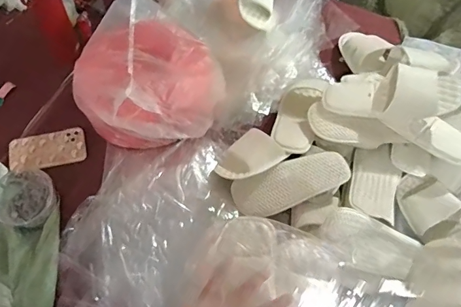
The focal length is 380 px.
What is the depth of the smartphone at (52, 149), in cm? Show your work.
Opposite edges: (8, 158), (85, 143)
Physical size across the line of sight ≈ 17.7 cm
Size in the image = √((85 - 8)² + (158 - 143)²) = 78 px
Depth = focal length × physical size / size in the image = 380 × 17.7 / 78 = 86.2 cm
